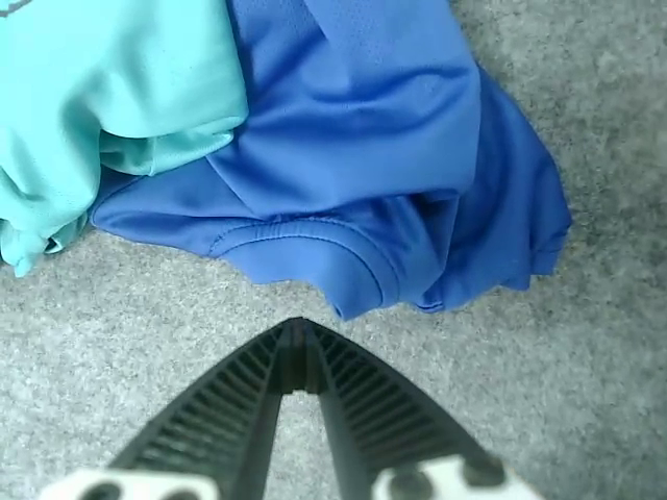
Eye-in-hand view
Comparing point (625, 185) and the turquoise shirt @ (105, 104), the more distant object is point (625, 185).
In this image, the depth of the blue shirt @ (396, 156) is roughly 6 in.
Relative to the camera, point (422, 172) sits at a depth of 6 in.
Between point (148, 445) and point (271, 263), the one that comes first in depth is point (148, 445).
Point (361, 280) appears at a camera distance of 6 in.
